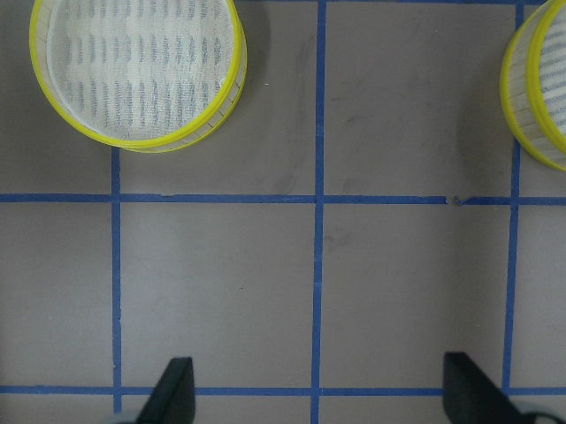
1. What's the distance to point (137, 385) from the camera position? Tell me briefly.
From the lens, point (137, 385) is about 50.3 centimetres away.
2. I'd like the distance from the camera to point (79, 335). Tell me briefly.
Measured from the camera, point (79, 335) is 49.9 centimetres away.
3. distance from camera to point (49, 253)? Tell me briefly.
Along the camera's viewing axis, point (49, 253) is 49.2 centimetres out.
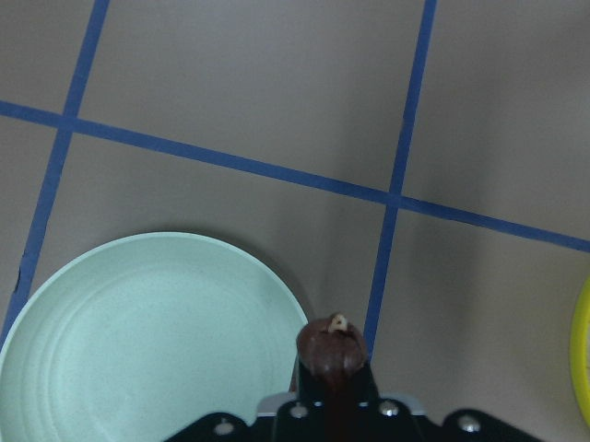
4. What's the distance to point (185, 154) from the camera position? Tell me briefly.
From the lens, point (185, 154) is about 30.5 centimetres away.
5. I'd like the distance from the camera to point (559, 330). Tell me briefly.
Measured from the camera, point (559, 330) is 34.4 centimetres away.
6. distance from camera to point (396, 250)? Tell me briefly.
Along the camera's viewing axis, point (396, 250) is 32.6 centimetres out.
